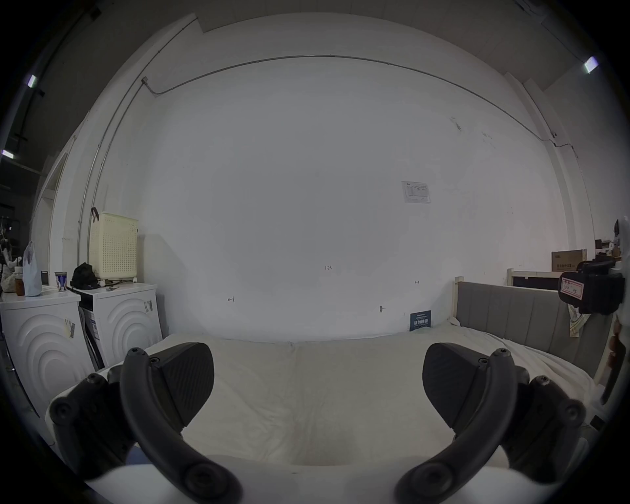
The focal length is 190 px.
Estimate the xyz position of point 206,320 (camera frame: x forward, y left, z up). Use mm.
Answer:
(1127, 771, -479)

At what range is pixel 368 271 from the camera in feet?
3.789

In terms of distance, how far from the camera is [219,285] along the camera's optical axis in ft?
3.751

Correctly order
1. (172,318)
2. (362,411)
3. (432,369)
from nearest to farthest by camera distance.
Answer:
(432,369) → (362,411) → (172,318)

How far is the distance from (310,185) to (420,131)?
43.58 inches

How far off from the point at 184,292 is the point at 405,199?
68.03 inches

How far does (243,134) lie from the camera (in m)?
1.196

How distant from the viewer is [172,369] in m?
0.051

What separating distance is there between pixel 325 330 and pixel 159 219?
5.076ft

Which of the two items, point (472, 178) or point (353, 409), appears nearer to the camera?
point (353, 409)

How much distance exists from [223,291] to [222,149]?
1.066m

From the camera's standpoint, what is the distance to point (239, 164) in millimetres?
1186

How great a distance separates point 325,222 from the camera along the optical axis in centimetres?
117.0

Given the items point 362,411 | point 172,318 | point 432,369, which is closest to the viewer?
point 432,369

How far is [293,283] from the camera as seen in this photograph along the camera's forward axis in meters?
1.147

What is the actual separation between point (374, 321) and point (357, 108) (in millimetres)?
1637

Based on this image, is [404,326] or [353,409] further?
[404,326]

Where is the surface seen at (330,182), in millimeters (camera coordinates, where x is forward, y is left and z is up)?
(1183, -101, 463)

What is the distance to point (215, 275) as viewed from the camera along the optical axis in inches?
45.18

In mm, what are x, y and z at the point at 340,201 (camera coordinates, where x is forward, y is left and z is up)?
(1178, -162, 329)

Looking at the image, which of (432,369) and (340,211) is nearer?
(432,369)

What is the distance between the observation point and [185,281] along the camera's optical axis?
114.5cm

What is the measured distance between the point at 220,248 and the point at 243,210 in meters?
0.302
